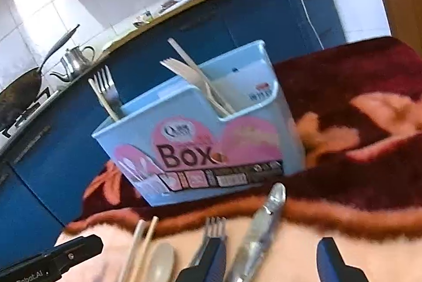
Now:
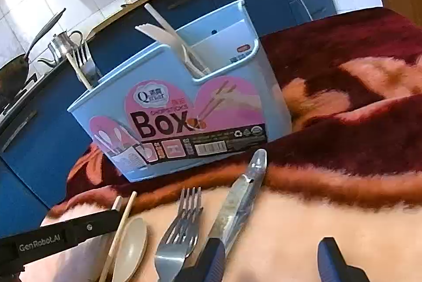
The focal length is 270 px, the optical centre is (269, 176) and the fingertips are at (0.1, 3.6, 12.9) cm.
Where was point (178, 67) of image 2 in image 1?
[204, 106]
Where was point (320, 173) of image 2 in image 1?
[332, 207]
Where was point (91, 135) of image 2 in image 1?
[113, 160]
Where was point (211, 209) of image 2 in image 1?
[235, 237]
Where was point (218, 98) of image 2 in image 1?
[240, 136]
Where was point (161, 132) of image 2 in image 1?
[185, 164]
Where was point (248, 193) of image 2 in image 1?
[269, 224]
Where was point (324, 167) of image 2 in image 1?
[336, 202]
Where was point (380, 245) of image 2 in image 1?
[384, 273]
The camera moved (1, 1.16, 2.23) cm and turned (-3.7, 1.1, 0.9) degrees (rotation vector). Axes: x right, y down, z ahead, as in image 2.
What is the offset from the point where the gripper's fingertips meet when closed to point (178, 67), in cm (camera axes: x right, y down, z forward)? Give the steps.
Same point in image 1: (204, 106)
Lens distortion: too large to triangulate
Estimated depth ≈ 17.0 cm
Right of the camera ≈ -6.4 cm
Down from the camera ≈ -7.6 cm
Offset = (right, down, depth) − fingertips = (-6.4, -7.6, 17.0) − (0.1, 3.6, 12.9) = (-6.5, -11.2, 4.1) cm
Between the fingers? no
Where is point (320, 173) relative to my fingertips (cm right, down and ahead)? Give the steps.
Same point in image 1: (332, 207)
Lens distortion: too large to triangulate
Estimated depth ≈ 16.8 cm
Right of the camera = (x − centre x) × depth / focal length = (320 − 269) × 16.8 / 270 = 3.2 cm
Down from the camera = (y − centre y) × depth / focal length = (173 − 176) × 16.8 / 270 = -0.2 cm
Offset = (right, down, depth) − fingertips = (3.2, -0.2, 16.8) − (0.1, 3.6, 12.9) = (3.1, -3.8, 3.9) cm
Between the fingers? no
